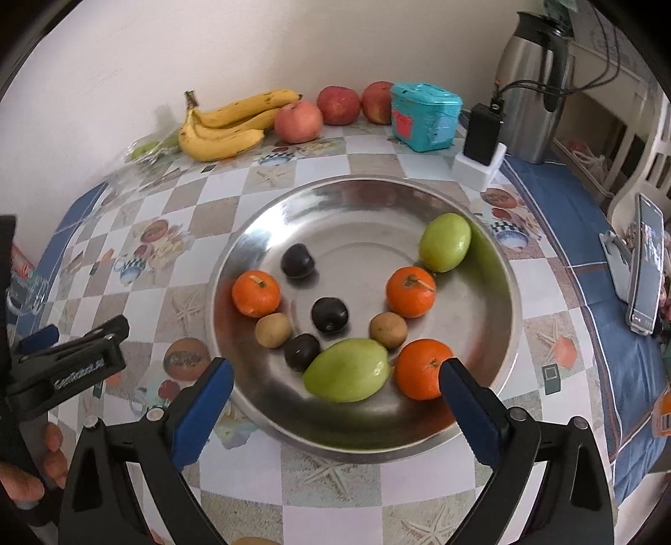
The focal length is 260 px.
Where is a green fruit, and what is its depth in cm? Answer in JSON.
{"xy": [352, 367], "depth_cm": 14.1}
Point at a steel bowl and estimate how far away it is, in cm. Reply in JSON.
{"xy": [360, 226], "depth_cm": 23.7}
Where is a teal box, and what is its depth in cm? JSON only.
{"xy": [425, 112], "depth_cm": 24.8}
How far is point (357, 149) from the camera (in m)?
0.313
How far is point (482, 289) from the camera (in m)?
0.182
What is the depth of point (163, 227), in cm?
27.9
